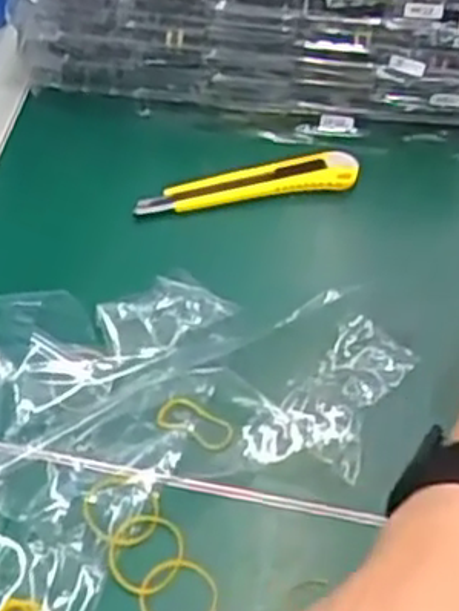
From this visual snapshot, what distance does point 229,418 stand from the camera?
493 millimetres

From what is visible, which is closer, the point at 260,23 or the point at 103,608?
the point at 103,608

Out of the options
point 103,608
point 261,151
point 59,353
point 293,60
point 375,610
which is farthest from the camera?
point 261,151

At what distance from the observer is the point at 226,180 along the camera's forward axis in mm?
561

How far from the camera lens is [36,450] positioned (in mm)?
474

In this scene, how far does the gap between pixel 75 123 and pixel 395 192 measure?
212mm

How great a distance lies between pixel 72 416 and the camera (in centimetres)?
48.1

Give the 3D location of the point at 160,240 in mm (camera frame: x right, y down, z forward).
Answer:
(-49, -46, 669)

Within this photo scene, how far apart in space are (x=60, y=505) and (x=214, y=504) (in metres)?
0.07

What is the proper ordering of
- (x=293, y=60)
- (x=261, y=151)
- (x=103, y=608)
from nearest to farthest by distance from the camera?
(x=103, y=608) → (x=293, y=60) → (x=261, y=151)

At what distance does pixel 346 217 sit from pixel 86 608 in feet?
1.00

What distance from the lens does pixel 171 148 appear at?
0.61m

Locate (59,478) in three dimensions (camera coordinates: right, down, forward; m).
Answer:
(-0.083, 0.083, 0.470)

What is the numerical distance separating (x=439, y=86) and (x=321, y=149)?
0.08m

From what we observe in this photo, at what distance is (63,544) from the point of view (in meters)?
0.46

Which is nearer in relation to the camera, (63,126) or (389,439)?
(389,439)

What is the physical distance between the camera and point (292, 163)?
1.851 feet

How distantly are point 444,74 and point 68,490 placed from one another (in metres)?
0.30

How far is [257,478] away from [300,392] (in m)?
0.05

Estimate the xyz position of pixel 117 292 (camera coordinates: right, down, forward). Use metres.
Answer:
(-0.082, -0.010, 0.692)

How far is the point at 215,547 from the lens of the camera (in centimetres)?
46.1

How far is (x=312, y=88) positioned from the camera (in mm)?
561

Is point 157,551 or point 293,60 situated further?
point 293,60
